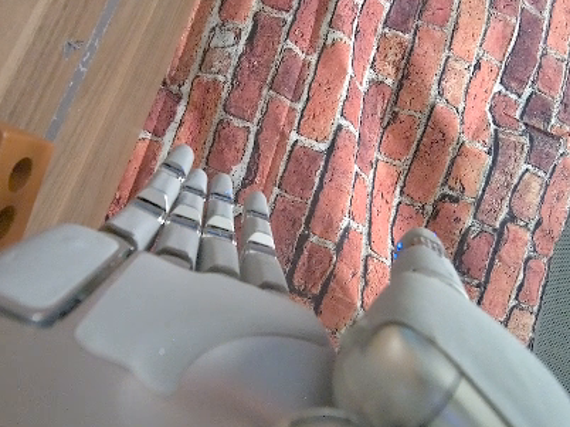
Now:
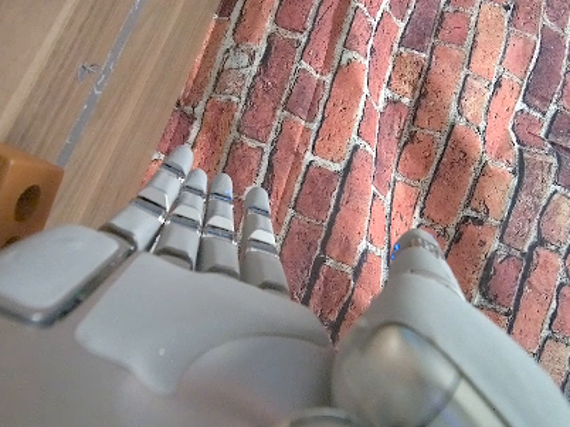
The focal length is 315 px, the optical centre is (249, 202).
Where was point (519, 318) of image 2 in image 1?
[489, 289]
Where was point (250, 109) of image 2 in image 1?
[236, 89]
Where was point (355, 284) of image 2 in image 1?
[337, 259]
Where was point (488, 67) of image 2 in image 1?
[469, 49]
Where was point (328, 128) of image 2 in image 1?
[312, 108]
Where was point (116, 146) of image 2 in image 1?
[103, 124]
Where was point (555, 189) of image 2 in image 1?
[526, 168]
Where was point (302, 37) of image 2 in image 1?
[288, 16]
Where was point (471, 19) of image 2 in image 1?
[454, 0]
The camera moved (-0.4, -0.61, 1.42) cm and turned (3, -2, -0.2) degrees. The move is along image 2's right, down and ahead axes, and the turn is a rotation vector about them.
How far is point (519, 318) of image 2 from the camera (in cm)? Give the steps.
Match in image 1: (489, 289)
Lens distortion: small, but non-square pixels can throw off triangulation
Estimated depth: about 58.3 cm
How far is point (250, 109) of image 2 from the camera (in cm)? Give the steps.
Match in image 1: (236, 89)
Lens distortion: small, but non-square pixels can throw off triangulation
Estimated depth: about 56.0 cm
